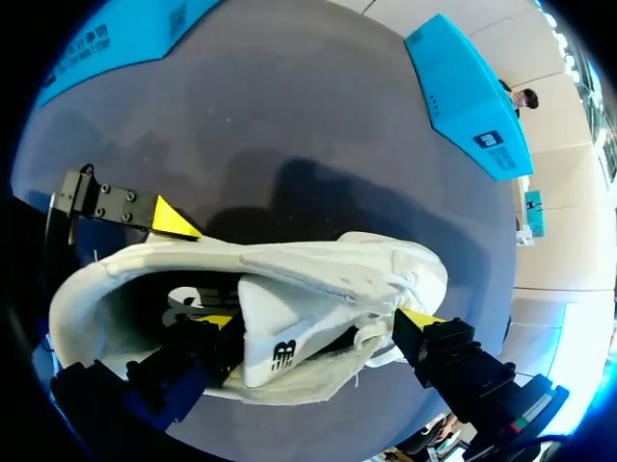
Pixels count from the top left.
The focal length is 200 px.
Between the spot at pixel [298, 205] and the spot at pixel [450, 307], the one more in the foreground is the spot at pixel [298, 205].
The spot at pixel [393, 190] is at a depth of 22.1cm.
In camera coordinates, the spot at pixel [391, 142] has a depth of 22.5cm.
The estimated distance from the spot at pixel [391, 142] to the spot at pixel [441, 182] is 11.0cm.
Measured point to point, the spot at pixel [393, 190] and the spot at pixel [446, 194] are 12.6cm apart.
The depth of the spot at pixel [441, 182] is 26.8cm.
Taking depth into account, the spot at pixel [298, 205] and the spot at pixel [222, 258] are 10.9cm apart.
